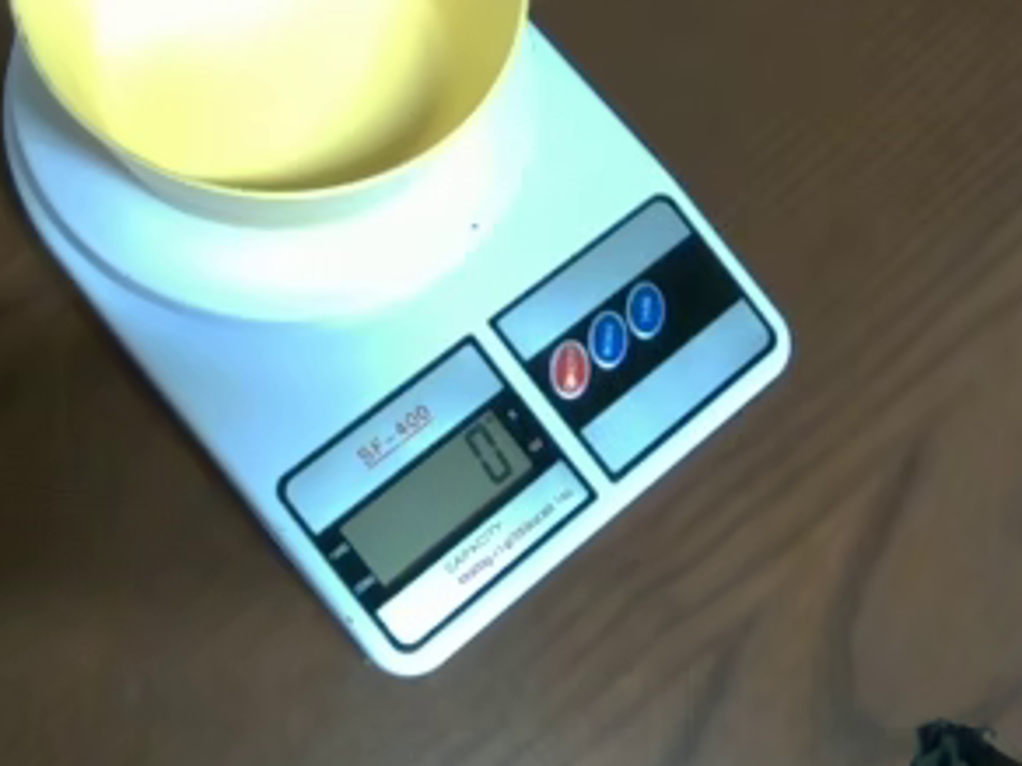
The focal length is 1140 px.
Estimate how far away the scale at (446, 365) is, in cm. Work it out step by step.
Actual span: about 15.1 cm
Edges: (173, 402), (580, 76)
Apparent span = sqrt((580 - 173)^2 + (402 - 76)^2) = 521 px
Depth = focal length * actual span / apparent span = 1140 * 15.1 / 521 = 33.0 cm
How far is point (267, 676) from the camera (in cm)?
29.4
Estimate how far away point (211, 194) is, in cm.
24.7
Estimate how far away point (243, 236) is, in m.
0.278
